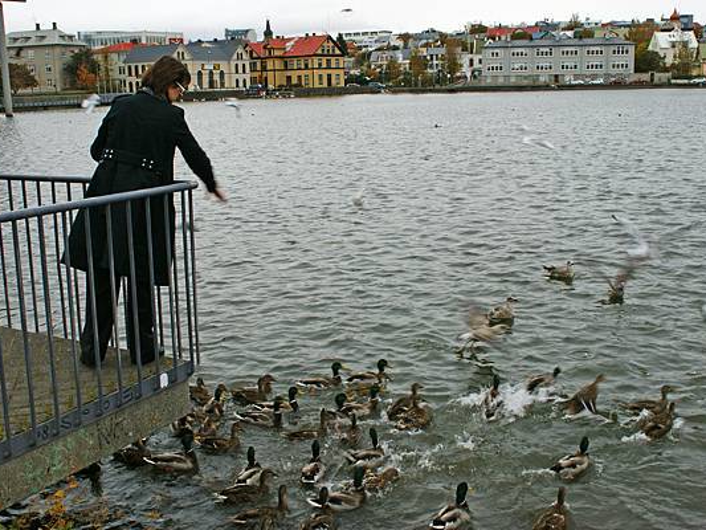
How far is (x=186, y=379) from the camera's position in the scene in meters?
7.15

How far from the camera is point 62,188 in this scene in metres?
32.3

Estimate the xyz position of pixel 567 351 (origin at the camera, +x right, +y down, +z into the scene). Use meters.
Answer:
(3.22, 1.30, 13.71)

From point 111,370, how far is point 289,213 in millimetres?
20197

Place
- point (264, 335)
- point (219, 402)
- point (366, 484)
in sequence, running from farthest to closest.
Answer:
1. point (264, 335)
2. point (219, 402)
3. point (366, 484)

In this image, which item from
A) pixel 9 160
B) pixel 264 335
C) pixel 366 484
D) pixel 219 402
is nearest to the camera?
pixel 366 484

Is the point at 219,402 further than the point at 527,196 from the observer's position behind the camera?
No

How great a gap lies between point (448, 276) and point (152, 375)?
473 inches

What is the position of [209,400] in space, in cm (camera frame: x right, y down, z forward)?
(-182, 173, 1164)

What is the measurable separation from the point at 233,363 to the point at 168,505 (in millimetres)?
4442

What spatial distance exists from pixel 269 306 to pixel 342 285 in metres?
2.05

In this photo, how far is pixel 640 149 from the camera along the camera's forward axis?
47518mm

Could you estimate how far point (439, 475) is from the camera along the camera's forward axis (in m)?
9.78

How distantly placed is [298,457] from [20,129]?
69.8 metres

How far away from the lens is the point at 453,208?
27204mm

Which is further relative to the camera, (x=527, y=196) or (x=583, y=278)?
(x=527, y=196)

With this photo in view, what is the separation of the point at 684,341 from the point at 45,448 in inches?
419

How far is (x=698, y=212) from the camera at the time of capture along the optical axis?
25.7 metres

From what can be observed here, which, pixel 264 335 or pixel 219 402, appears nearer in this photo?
pixel 219 402

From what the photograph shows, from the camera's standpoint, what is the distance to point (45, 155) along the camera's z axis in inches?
1895

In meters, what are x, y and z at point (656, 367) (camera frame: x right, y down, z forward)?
(4.31, 1.46, 12.98)

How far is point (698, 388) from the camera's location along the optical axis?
12.1 m

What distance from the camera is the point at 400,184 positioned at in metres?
33.6
